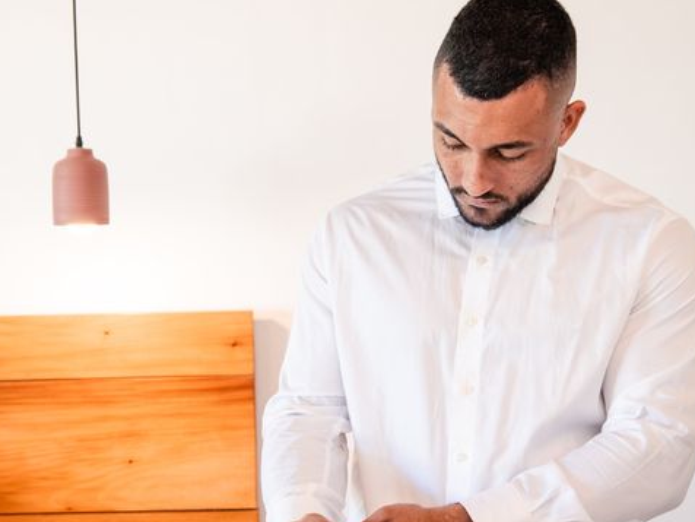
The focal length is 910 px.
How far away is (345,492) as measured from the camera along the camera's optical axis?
1219 millimetres

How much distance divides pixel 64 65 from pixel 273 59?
470mm

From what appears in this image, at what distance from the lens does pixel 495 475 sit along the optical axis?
1.17 metres

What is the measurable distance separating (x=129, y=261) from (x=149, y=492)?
0.52 m

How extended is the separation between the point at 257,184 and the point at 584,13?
2.67 feet

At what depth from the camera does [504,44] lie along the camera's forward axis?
3.41 feet

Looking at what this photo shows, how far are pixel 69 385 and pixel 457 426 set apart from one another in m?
1.12

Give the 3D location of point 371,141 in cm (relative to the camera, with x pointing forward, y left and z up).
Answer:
(206, -5, 27)

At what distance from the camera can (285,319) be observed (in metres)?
2.09

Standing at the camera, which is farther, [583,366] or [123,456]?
[123,456]

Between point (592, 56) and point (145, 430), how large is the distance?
1.29 meters

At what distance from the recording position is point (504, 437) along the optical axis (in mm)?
1177

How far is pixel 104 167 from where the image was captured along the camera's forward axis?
1789 millimetres

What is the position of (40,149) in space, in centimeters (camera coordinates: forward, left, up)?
(205, 70, 25)

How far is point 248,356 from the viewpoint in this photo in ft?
6.60

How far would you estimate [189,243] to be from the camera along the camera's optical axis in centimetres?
206

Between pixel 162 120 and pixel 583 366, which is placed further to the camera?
pixel 162 120

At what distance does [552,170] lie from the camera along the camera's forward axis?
122 centimetres

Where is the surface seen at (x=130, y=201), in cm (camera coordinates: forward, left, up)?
(205, 49, 14)

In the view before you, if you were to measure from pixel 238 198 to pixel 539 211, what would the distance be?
0.98 m
